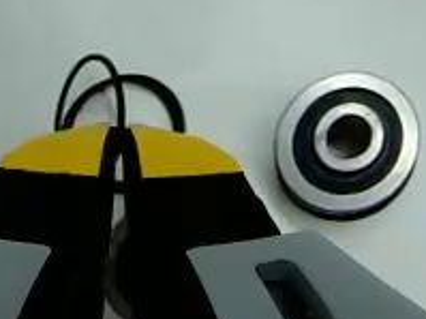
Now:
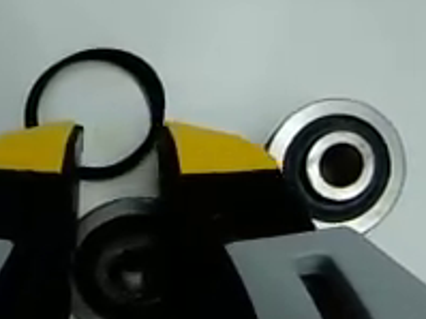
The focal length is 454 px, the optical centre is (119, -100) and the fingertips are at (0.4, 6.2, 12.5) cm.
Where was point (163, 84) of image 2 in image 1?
[176, 95]
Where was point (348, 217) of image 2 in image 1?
[362, 188]
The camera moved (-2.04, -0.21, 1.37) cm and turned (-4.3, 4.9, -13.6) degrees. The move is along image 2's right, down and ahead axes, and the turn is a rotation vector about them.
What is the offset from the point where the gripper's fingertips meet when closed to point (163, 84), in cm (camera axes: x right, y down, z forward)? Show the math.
Same point in image 1: (176, 95)
Lens distortion: large, but it has little effect on this depth
Corrected for the turn = (176, 95) rotated by (4.3, -4.9, 13.6) degrees = (94, 59)
Shift in x = 94 - 163 = -69 px
Pixels from centre = 94 - 119 = -25 px
Depth = (focal length * move right - pixels from centre * move ahead) / shift = (454 * (-2.04) - (-25) * 1.37) / (-69) = (-926.16 - (-34.25)) / (-69) = -891.91 / (-69) = 12.9 cm
Right of the camera ≈ 1.3 cm
Down from the camera ≈ 5.6 cm
From the fingertips = (right, down, depth) - fingertips = (1.3, 5.6, 12.9) - (0.4, 6.2, 12.5) = (0.9, -0.6, 0.4) cm
Between the fingers? yes
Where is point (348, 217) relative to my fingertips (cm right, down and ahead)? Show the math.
Same point in image 1: (362, 188)
Lens distortion: too large to triangulate
Depth ≈ 8.4 cm
Right of the camera ≈ 5.8 cm
Down from the camera ≈ 8.1 cm
From the fingertips = (right, down, depth) - fingertips = (5.8, 8.1, 8.4) - (0.4, 6.2, 12.5) = (5.4, 1.9, -4.1) cm
Between the fingers? no
